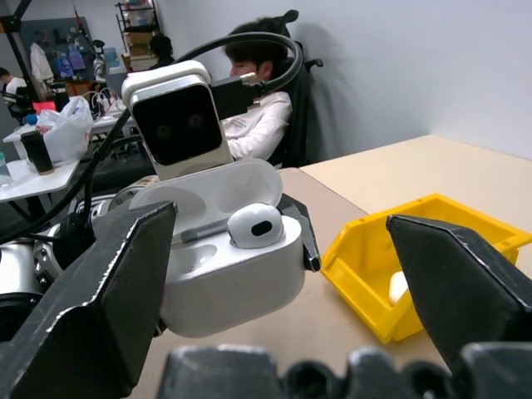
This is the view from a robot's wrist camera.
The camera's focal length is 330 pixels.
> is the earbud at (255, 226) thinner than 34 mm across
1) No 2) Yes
2
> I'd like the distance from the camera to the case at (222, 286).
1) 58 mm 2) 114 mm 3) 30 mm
2
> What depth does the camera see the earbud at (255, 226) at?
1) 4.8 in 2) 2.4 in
1
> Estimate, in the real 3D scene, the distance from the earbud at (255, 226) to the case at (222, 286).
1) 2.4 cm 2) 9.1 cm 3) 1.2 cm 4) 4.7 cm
1
